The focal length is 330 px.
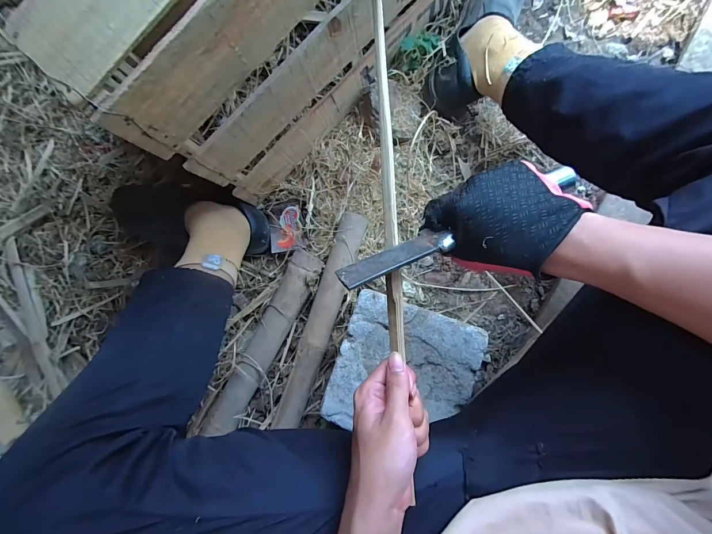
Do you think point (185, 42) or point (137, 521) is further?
point (185, 42)

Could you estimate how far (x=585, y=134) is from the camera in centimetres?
36.5

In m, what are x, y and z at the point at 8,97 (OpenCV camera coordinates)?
(-0.682, -0.333, 0.642)

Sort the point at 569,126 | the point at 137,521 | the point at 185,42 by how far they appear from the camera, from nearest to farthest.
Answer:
the point at 137,521 → the point at 185,42 → the point at 569,126

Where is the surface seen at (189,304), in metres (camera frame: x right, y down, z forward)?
(-0.206, 0.046, 0.402)

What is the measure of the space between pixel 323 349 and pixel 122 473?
1.041ft

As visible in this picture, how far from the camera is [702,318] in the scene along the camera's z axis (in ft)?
0.72

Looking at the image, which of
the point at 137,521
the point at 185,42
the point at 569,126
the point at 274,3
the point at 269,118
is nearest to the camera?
the point at 137,521

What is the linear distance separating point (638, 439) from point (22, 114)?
109.9 centimetres

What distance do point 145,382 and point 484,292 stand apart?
0.49 metres

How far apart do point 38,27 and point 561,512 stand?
0.58m

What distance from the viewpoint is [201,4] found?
260 mm

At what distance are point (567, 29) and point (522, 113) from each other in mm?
283

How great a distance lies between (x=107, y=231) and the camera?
2.152 feet

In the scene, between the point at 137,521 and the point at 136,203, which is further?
the point at 136,203

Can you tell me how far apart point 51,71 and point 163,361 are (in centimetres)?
28.0

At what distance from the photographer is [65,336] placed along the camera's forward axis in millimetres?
633

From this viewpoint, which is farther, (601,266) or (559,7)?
(559,7)

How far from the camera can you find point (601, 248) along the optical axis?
0.804 feet

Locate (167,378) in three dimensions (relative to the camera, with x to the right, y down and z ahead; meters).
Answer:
(-0.204, 0.121, 0.354)

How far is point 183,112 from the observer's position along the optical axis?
32.5 centimetres

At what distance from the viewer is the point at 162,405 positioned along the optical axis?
13.05 inches

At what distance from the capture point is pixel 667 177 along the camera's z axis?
313 mm
